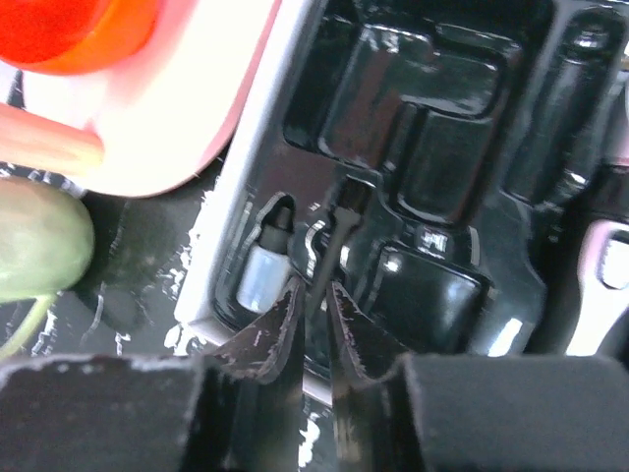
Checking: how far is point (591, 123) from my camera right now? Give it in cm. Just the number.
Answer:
15.3
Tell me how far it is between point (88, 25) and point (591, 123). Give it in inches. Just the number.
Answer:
10.6
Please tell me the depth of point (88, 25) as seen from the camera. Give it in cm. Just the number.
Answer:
22.7
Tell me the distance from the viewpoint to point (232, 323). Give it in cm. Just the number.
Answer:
19.2
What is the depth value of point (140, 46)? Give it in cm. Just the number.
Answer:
23.8
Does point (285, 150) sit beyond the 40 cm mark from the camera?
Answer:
no
